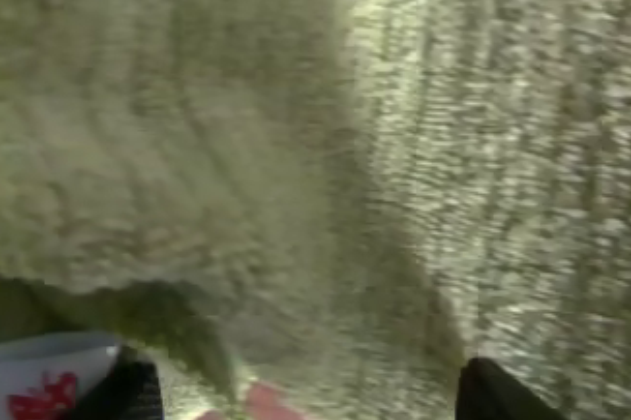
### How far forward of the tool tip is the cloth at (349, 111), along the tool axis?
About 2.0 centimeters

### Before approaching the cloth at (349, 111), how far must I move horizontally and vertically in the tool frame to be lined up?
Right: 0.9 centimeters and up: 3.8 centimeters

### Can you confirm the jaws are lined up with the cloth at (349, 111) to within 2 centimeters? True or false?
False

